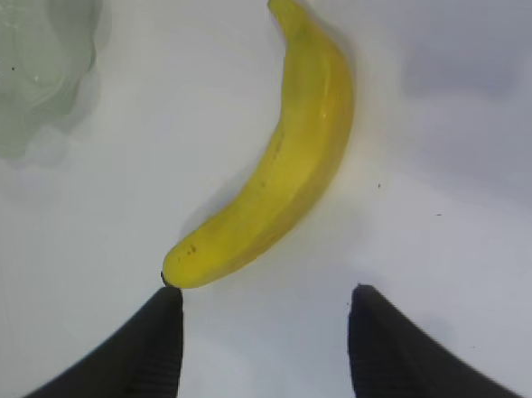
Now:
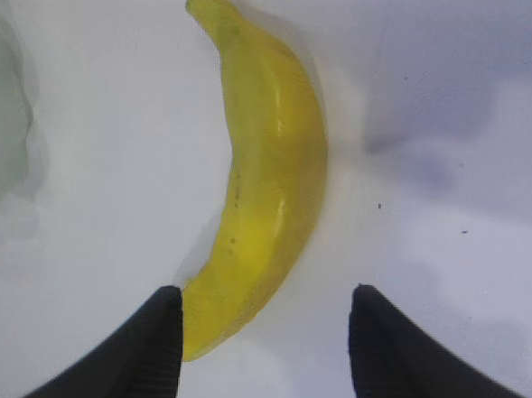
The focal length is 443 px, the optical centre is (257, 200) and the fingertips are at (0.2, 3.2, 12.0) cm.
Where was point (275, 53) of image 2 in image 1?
[333, 54]
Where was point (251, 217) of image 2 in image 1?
[284, 169]
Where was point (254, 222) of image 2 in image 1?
[285, 173]
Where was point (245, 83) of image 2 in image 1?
[304, 70]
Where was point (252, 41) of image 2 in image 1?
[316, 41]
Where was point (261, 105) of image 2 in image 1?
[313, 89]
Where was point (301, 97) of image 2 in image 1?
[342, 92]
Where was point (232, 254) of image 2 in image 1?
[259, 195]
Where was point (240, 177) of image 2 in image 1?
[284, 135]
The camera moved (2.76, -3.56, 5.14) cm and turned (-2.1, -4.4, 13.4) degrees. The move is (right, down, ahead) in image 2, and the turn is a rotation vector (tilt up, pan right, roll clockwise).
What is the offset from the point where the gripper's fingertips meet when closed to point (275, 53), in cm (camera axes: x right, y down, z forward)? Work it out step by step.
Same point in image 1: (333, 54)
Lens distortion: small
With the camera's turn undone = (333, 54) rotated by (2.1, 4.4, -13.4) degrees = (330, 16)
Disparity in x = 330 − 275 = 55 px
Pixels from centre = 330 − 257 = 73 px
Depth = (focal length × move right − pixels from centre × move ahead) ÷ disparity = (443 × 2.76 − 73 × 5.14) ÷ 55 = (1222.68 − 375.22) ÷ 55 = 847.46 ÷ 55 = 15.4 cm
Right of the camera = (x − centre x) × depth ÷ focal length = (275 − 257) × 15.4 ÷ 443 = 0.6 cm
Down from the camera = (y − centre y) × depth ÷ focal length = (53 − 200) × 15.4 ÷ 443 = -5.1 cm
From the fingertips = (right, down, depth) − fingertips = (0.6, -5.1, 15.4) − (0.2, 3.2, 12.0) = (0.4, -8.3, 3.4) cm
Is that point where the fingertips would close? no
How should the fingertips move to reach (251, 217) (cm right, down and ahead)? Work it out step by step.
Same point in image 1: (284, 169)
Lens distortion: small
With the camera's turn undone = (284, 169) rotated by (2.1, 4.4, -13.4) degrees = (308, 143)
Disparity in y = 143 − 217 = -74 px
Pixels from centre = 143 − 200 = -57 px
Depth = (focal length × move down − pixels from centre × move ahead) ÷ disparity = (443 × (-3.56) − (-57) × 5.14) ÷ (-74) = (-1577.08 − (-292.98)) ÷ (-74) = -1284.1 ÷ (-74) = 17.4 cm
Right of the camera = (x − centre x) × depth ÷ focal length = (251 − 257) × 17.4 ÷ 443 = -0.2 cm
Down from the camera = (y − centre y) × depth ÷ focal length = (217 − 200) × 17.4 ÷ 443 = 0.7 cm
From the fingertips = (right, down, depth) − fingertips = (-0.2, 0.7, 17.4) − (0.2, 3.2, 12.0) = (-0.4, -2.5, 5.4) cm
Is that point where the fingertips would close? no
